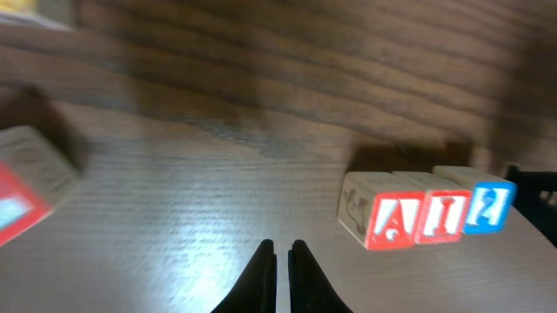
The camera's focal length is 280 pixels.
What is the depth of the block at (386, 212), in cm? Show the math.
Actual size ≈ 3.8 cm
Edge pixels: (340, 203), (416, 218)
Size in pixels = √((416 - 340)² + (218 - 203)²) = 77 px
Depth = focal length · actual size / size in pixels = 280 · 3.8 / 77 = 13.8 cm
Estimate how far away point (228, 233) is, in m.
0.146
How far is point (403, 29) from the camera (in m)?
0.143
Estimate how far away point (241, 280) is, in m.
0.069
